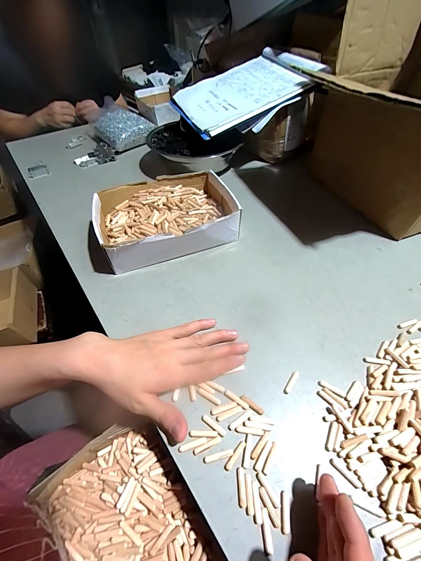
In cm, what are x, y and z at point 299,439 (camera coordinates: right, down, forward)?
(9.5, 17.1, 26.0)

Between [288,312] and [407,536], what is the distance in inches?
9.38

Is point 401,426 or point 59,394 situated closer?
point 401,426

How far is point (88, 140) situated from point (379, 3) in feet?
2.62

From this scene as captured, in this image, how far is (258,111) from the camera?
0.52 meters

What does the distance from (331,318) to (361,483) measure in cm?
18.8

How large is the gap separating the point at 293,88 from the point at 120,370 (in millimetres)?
649

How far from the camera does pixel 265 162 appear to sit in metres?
0.66

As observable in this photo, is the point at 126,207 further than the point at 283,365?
Yes

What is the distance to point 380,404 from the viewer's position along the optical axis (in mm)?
272

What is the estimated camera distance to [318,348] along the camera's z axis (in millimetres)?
327

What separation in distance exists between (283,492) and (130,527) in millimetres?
172

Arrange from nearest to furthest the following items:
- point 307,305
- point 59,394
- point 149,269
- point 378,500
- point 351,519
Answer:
1. point 351,519
2. point 378,500
3. point 307,305
4. point 149,269
5. point 59,394

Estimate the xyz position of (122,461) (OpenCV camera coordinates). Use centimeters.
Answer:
(-11.0, 22.7, 30.3)

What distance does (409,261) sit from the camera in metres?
0.43

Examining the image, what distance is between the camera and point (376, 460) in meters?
0.24

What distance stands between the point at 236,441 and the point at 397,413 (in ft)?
0.59

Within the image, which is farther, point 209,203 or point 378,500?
point 209,203

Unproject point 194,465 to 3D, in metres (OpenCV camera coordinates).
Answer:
(-0.016, 0.188, 0.246)

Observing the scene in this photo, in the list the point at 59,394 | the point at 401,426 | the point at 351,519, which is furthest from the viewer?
the point at 59,394

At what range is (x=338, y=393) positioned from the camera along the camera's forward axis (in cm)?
28.6

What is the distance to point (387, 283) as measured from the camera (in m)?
0.40

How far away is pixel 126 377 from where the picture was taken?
10.41 inches
